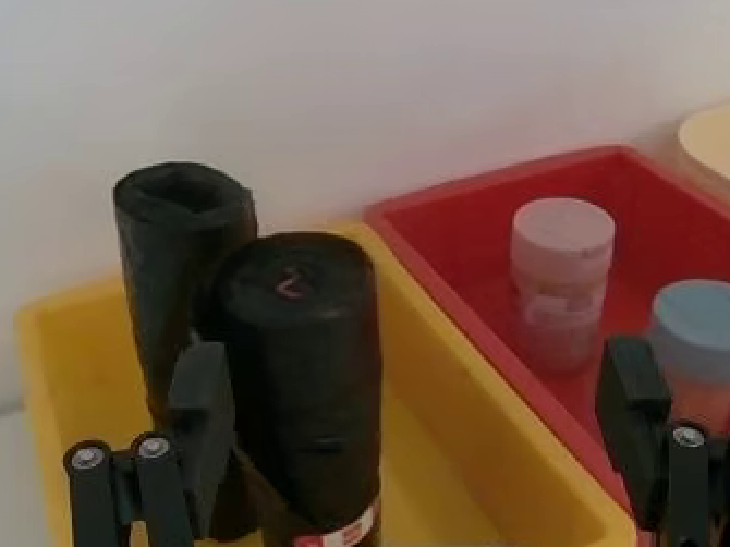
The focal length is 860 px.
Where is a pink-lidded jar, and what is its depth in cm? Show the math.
Pixel: (563, 236)
Opposite edges: (562, 199), (562, 371)
Span in pixels = 371 − 199 = 172 px
True span ≈ 9.4 cm
Depth = focal length × true span / span in pixels = 860 × 9.4 / 172 = 47.0 cm
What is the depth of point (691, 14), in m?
0.529
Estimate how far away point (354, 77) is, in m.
0.432
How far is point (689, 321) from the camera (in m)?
0.373
